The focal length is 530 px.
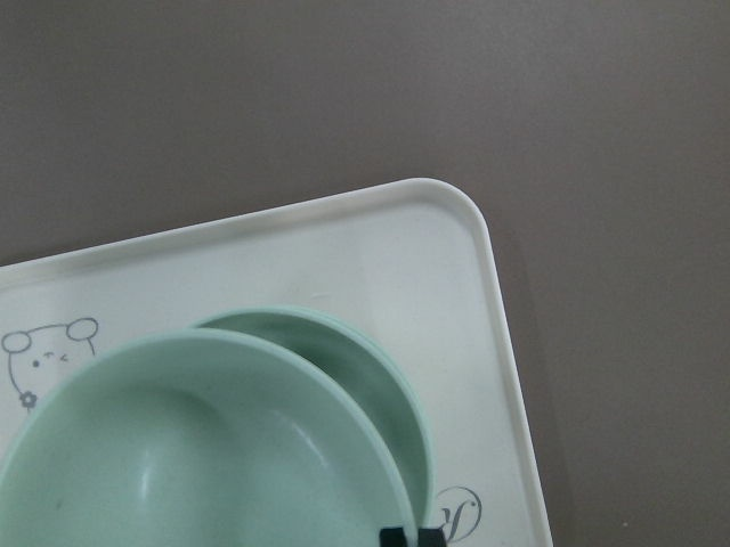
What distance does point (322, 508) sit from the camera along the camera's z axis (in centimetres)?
21.6

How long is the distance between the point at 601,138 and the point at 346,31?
0.144 meters

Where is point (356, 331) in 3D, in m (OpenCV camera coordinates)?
(-0.005, 0.031, 0.273)

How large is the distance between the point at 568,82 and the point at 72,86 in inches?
10.70

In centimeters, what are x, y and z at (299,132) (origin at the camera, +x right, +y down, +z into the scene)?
(-3.6, -7.5, 28.3)

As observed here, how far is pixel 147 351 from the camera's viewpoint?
212 millimetres

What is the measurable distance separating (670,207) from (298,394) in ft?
0.659

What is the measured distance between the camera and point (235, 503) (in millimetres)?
221

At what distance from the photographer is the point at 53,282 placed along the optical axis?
0.971ft

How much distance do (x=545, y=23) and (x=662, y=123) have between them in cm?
7.7

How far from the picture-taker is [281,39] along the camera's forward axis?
28.6cm

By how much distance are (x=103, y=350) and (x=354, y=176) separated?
16.8cm

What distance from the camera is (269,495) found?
0.723ft

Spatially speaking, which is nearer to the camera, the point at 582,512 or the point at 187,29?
the point at 582,512

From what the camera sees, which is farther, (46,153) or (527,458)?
(46,153)

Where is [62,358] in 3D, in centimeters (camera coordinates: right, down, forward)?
(-17.0, 4.8, 29.4)

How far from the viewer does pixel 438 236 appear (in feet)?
0.888

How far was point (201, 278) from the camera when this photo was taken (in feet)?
0.937

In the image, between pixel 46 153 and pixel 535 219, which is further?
pixel 46 153

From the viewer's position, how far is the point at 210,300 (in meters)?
0.285

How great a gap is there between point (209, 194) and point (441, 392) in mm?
163
